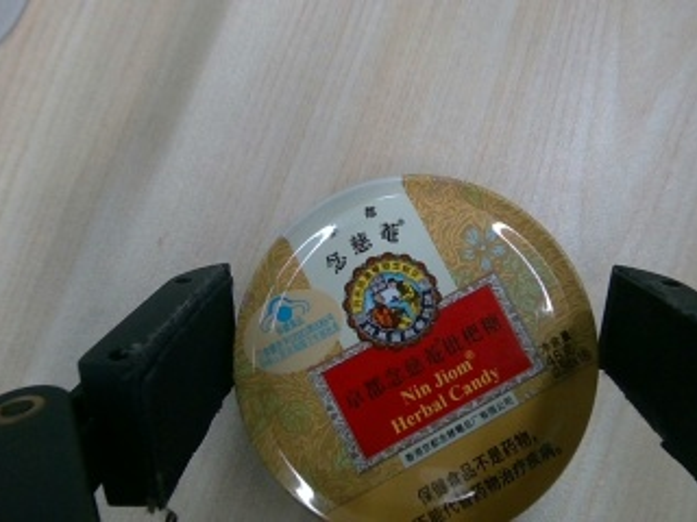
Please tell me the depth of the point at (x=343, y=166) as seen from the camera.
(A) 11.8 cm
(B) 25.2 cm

(A)

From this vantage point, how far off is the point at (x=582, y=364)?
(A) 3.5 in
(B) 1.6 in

(A)

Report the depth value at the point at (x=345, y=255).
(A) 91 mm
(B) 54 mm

(A)

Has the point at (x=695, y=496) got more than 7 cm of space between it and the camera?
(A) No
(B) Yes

(B)

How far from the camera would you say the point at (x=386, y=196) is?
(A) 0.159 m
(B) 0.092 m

(B)

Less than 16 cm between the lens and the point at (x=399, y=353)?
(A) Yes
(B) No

(A)

